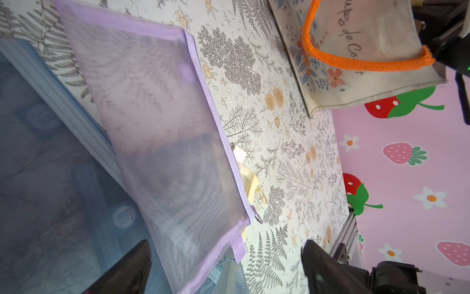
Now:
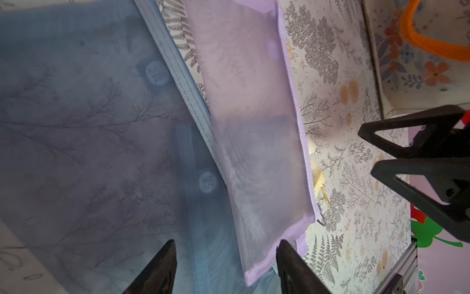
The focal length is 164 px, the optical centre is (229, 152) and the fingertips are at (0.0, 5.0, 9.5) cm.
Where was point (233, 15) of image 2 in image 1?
[137, 45]
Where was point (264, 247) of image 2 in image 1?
[198, 261]
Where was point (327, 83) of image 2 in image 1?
[251, 95]
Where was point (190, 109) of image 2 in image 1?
[89, 149]
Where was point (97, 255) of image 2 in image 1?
out of view
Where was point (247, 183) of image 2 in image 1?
[172, 206]
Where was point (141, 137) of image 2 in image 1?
[31, 188]
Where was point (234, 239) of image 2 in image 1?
[160, 266]
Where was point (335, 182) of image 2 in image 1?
[272, 180]
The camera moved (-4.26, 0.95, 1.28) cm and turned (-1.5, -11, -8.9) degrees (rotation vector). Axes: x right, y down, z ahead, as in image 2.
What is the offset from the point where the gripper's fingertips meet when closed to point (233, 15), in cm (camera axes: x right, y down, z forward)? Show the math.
In image 1: (137, 45)
Lens distortion: small
Without the rotation = (137, 45) rotated by (1.5, 11, 8.9) degrees = (190, 37)
Parallax in x = 190 - 233 = -43 px
Pixels from centre = 190 - 229 = -39 px
Depth = (focal length · move right - pixels from centre · move ahead) / parallax = (164 · (-4.26) - (-39) · 1.28) / (-43) = (-698.64 - (-49.92)) / (-43) = -648.72 / (-43) = 15.1 cm
Right of the camera ≈ 0.3 cm
Down from the camera ≈ -11.8 cm
Offset = (right, down, depth) - fingertips = (0.3, -11.8, 15.1) - (0.0, 5.0, 9.5) = (0.3, -16.8, 5.6) cm
Between the fingers? no
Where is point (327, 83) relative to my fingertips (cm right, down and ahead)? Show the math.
In image 1: (251, 95)
Lens distortion: small
Without the rotation = (251, 95) rotated by (1.5, 11, 8.9) degrees = (294, 94)
Parallax in x = 294 - 327 = -33 px
Pixels from centre = 294 - 229 = 65 px
Depth = (focal length · move right - pixels from centre · move ahead) / parallax = (164 · (-4.26) - 65 · 1.28) / (-33) = (-698.64 - 83.2) / (-33) = -781.84 / (-33) = 23.7 cm
Right of the camera ≈ 14.1 cm
Down from the camera ≈ -9.3 cm
Offset = (right, down, depth) - fingertips = (14.1, -9.3, 23.7) - (0.0, 5.0, 9.5) = (14.1, -14.3, 14.2) cm
Between the fingers? no
